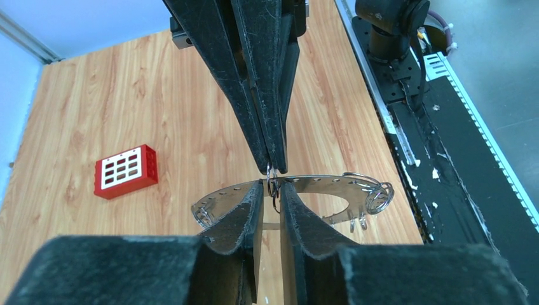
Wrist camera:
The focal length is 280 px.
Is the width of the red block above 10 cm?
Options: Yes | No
No
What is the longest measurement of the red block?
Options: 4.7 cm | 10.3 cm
10.3 cm
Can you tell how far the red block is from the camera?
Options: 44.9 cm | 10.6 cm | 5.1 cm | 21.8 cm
44.9 cm
